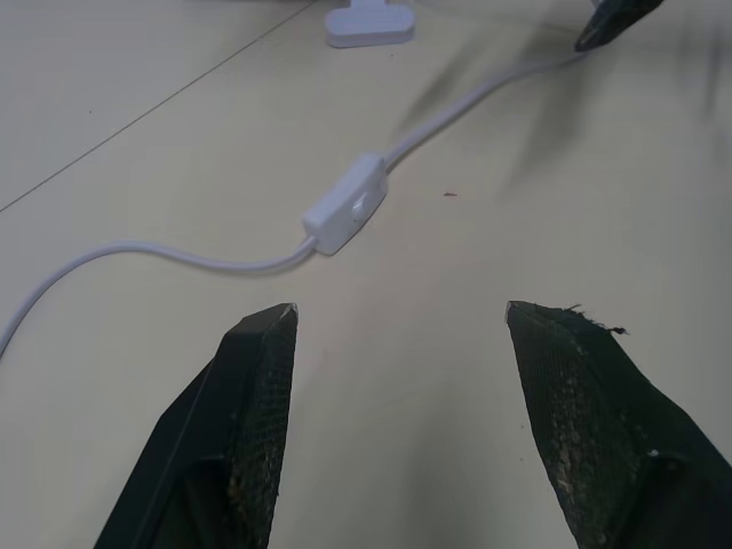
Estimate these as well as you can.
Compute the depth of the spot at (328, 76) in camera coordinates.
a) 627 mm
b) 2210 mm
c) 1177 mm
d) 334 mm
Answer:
d
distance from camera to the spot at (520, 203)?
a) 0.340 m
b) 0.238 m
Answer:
b
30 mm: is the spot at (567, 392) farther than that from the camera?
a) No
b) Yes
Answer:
b
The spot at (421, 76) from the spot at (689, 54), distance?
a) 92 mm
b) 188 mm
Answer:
b
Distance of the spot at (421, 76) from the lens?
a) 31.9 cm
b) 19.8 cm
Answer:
a
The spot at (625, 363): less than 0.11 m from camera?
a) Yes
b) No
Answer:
a
